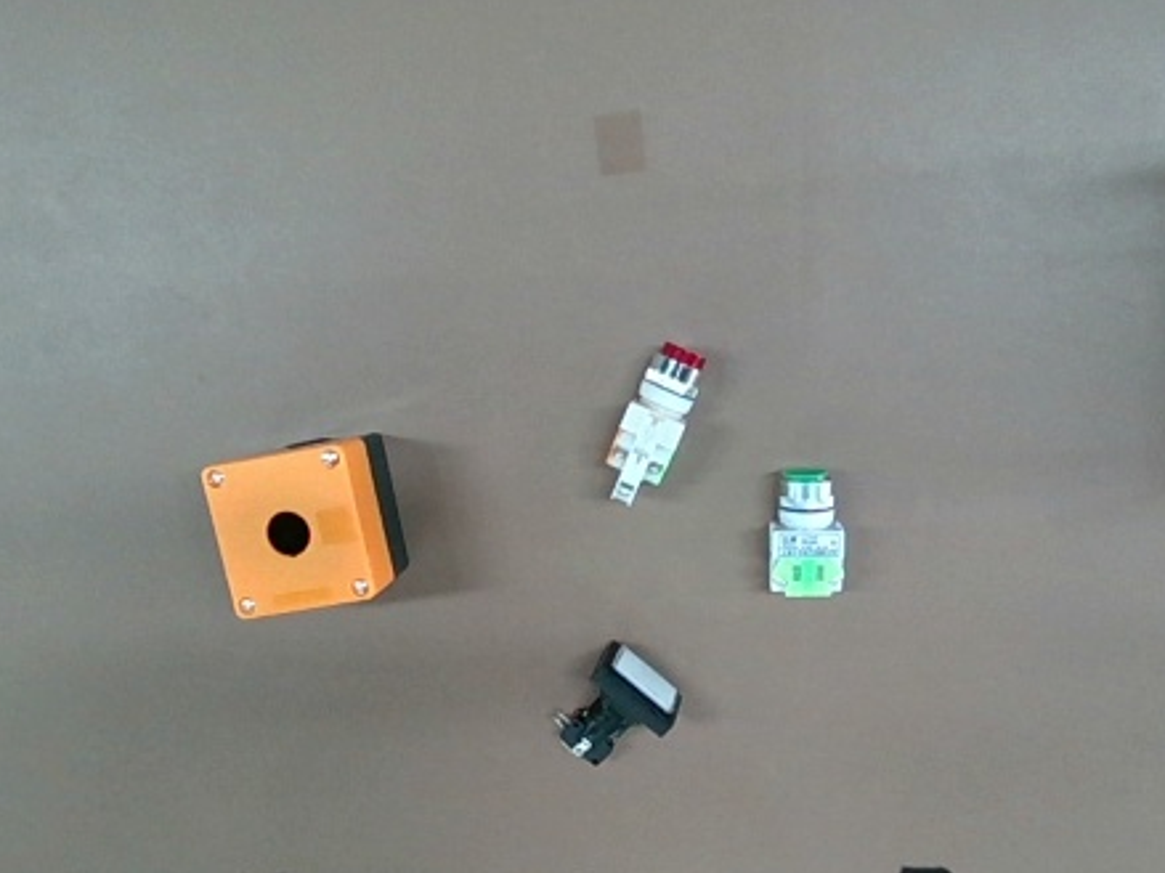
Width-wise, the orange box comes in at 86mm.
Seen from the camera, the orange box lies at a depth of 495mm.
